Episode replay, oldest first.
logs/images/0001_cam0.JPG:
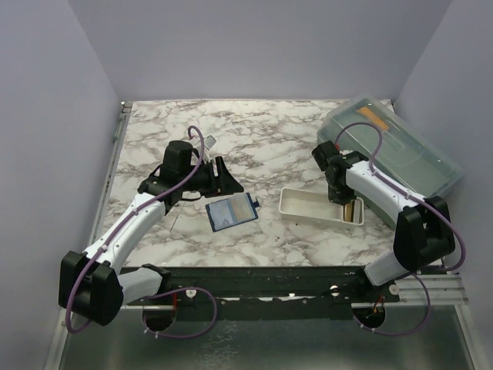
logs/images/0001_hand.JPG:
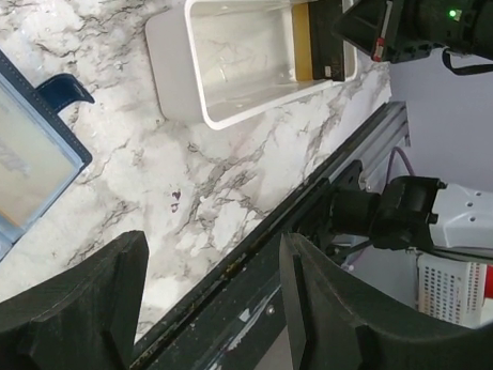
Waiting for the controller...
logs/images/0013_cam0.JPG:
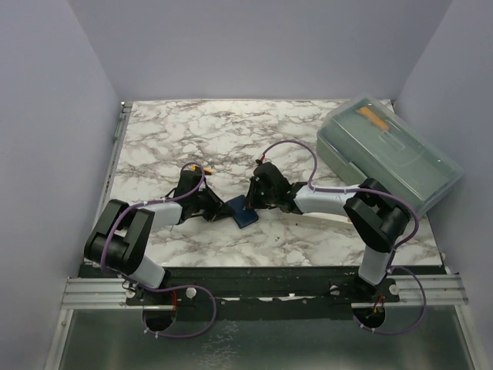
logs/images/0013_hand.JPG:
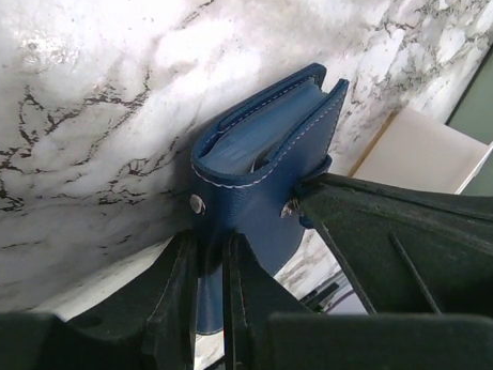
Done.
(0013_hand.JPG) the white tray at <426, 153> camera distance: 27.2 centimeters.
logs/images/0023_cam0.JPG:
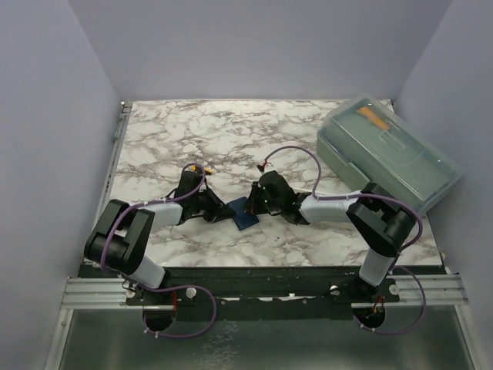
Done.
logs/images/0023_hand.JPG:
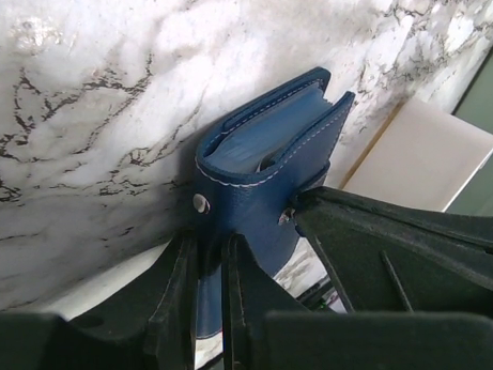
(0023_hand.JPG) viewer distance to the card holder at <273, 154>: 13.0 centimeters.
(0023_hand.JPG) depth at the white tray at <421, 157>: 26.9 centimeters.
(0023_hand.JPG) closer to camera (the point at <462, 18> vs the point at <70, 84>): The point at <70, 84>.
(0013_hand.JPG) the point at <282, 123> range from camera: 13.7 centimeters.
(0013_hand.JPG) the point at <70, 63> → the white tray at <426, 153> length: 24.3 centimeters.
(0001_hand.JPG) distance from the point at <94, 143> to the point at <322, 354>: 26.4 centimeters.
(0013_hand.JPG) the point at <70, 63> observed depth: 8.0 centimeters.
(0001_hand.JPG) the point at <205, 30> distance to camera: 38.2 centimeters.
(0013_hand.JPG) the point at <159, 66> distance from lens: 9.9 centimeters.
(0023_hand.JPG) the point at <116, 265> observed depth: 13.5 centimeters.
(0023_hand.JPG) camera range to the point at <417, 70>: 27.1 centimeters.
